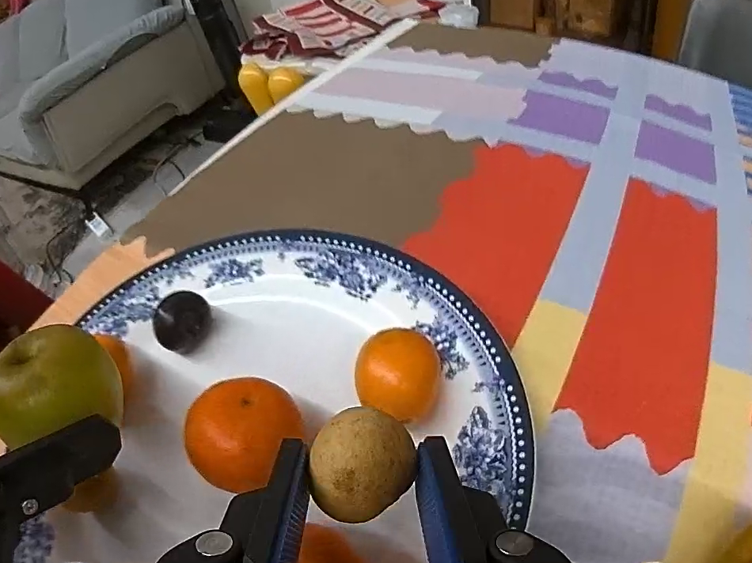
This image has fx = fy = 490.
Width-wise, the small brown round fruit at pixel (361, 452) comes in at 0.9 in.
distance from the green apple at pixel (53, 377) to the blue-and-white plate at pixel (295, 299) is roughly 4.5 in
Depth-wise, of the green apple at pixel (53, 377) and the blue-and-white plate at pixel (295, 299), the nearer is the green apple.
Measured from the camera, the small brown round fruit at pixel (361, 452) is 4.1 in away.
